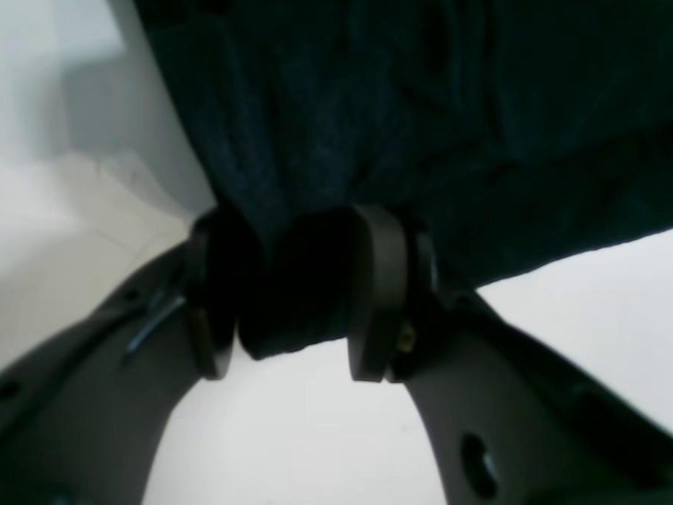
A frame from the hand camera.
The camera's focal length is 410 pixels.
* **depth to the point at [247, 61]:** 9.7 centimetres
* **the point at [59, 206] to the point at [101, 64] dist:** 3.7 centimetres
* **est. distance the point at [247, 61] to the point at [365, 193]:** 4.5 centimetres
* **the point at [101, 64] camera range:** 9.6 centimetres
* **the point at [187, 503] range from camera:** 11.1 centimetres
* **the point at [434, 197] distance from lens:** 12.1 centimetres
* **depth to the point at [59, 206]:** 9.7 centimetres
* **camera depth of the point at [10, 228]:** 9.5 centimetres
